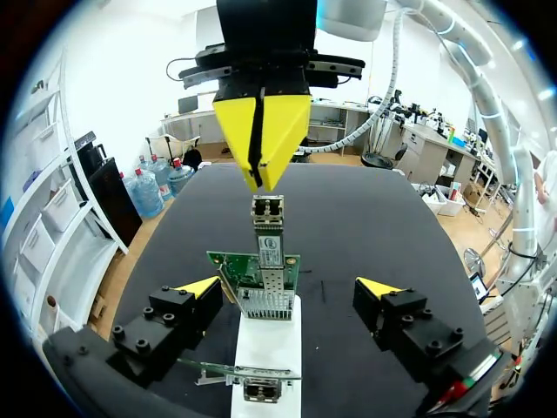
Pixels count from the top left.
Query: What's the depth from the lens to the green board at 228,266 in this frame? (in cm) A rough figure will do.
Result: about 13 cm
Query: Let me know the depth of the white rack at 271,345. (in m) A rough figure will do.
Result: about 0.18 m
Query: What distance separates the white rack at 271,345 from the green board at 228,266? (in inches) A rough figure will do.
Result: about 5 in
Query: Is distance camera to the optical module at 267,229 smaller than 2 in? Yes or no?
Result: no
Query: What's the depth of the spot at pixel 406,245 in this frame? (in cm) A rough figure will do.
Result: about 31 cm
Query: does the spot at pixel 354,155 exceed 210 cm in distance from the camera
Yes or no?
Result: yes
